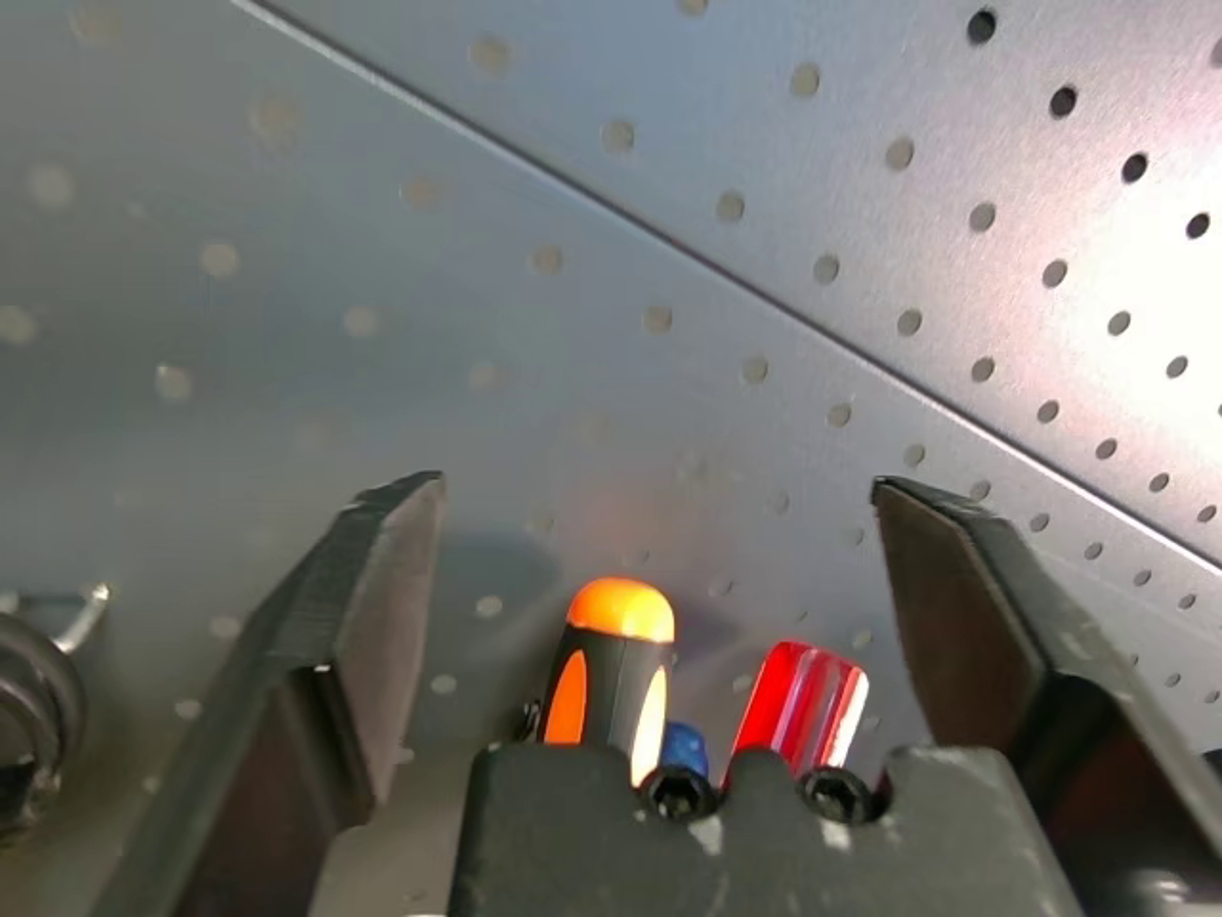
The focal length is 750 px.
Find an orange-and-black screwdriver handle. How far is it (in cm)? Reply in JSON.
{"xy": [611, 652], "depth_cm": 16.3}
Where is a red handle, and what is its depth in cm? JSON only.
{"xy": [802, 698], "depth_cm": 15.4}
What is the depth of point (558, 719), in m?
0.165
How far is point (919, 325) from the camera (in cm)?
16.1
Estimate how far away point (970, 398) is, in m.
0.172
